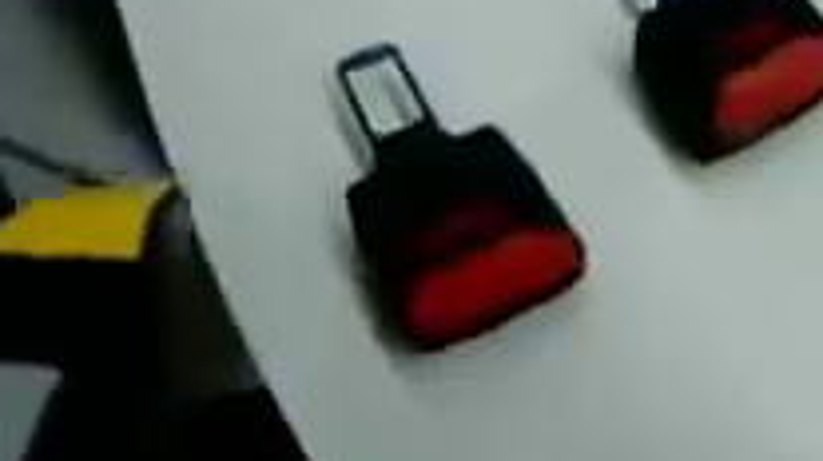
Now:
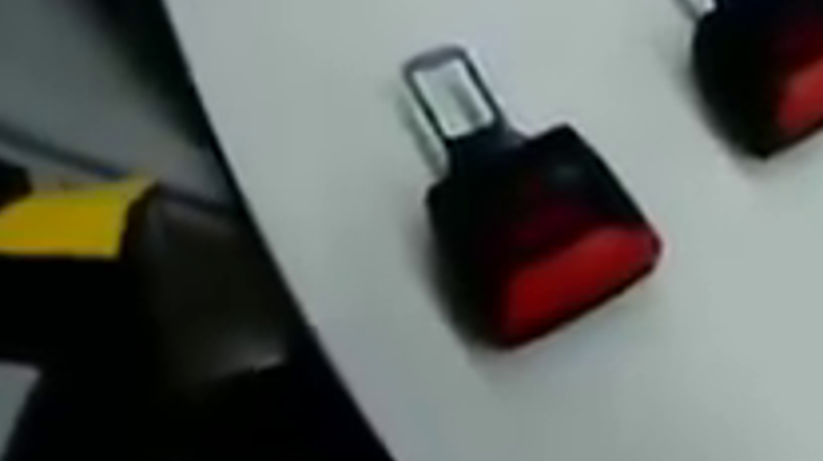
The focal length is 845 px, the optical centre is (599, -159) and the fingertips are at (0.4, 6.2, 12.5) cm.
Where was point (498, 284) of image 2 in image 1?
[411, 285]
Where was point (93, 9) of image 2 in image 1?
[61, 13]
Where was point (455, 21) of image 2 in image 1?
[396, 22]
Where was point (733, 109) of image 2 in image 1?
[674, 113]
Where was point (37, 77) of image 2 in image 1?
[9, 80]
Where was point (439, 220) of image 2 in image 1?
[359, 219]
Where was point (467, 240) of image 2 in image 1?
[385, 240]
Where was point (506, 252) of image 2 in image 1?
[423, 253]
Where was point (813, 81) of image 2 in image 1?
[755, 82]
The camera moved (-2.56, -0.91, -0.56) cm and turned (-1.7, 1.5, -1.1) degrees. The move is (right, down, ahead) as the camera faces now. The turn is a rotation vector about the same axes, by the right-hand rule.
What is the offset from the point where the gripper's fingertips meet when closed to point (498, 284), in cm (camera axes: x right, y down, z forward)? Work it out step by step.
In image 1: (411, 285)
Lens distortion: too large to triangulate
Estimated depth ~ 18.3 cm
Right of the camera ~ -2.4 cm
Down from the camera ~ 10.7 cm
Offset = (right, down, depth) - fingertips = (-2.4, 10.7, 18.3) - (0.4, 6.2, 12.5) = (-2.8, 4.5, 5.8) cm
Between the fingers? no
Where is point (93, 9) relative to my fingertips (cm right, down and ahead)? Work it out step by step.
In image 1: (61, 13)
Lens distortion: too large to triangulate
Estimated depth ~ 24.0 cm
Right of the camera ~ -16.8 cm
Down from the camera ~ 5.6 cm
Offset = (right, down, depth) - fingertips = (-16.8, 5.6, 24.0) - (0.4, 6.2, 12.5) = (-17.2, -0.6, 11.5) cm
Between the fingers? no
